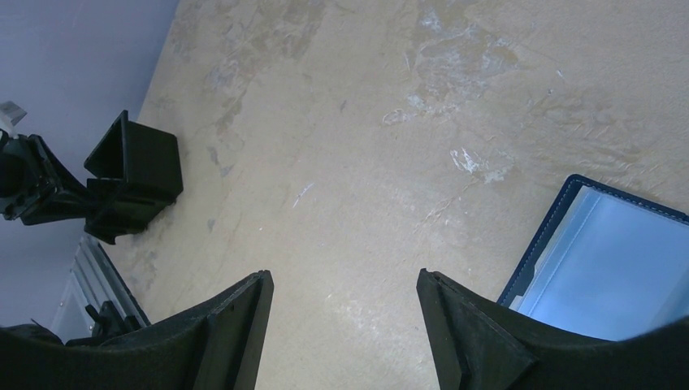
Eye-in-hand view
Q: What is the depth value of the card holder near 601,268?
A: 19.6 centimeters
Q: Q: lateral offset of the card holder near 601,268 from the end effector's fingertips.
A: Right: 14.3 centimeters
